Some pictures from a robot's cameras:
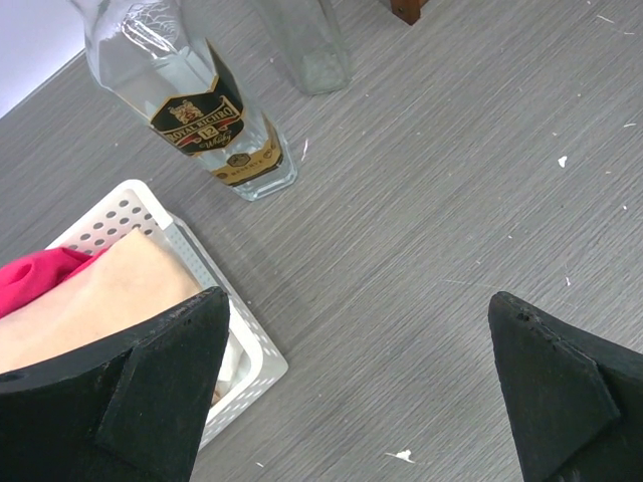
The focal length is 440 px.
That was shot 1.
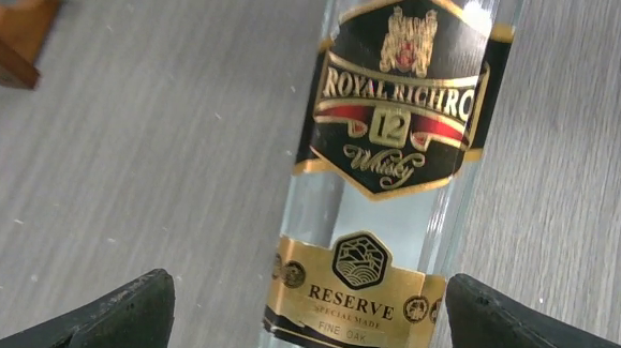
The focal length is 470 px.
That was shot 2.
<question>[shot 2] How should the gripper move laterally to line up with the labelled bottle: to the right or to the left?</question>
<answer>right</answer>
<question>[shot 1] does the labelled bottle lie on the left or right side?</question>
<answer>left</answer>
